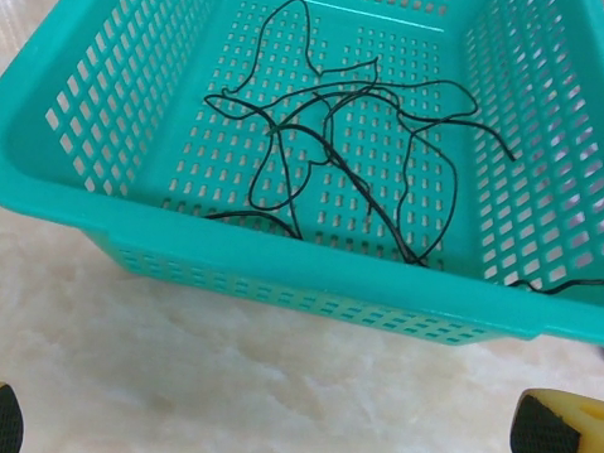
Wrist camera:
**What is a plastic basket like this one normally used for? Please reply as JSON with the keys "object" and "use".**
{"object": "plastic basket", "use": "storing and carrying small items"}

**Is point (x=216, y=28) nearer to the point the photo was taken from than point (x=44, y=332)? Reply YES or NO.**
NO

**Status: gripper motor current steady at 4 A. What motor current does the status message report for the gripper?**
The gripper motor current is reported as 4 A.

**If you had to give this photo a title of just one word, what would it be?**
Tangled

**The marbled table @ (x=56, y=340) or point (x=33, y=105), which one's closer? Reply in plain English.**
Of point (x=33, y=105) and the marbled table @ (x=56, y=340), the one in front from the camera's view is point (x=33, y=105).

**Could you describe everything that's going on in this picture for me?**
A teal plastic basket with a perforated bottom and sides sits on a pale, marbled surface. Thin black cords or wires lie tangled inside it. Dark tips, one with a yellow part, show at the lower corners of the view.

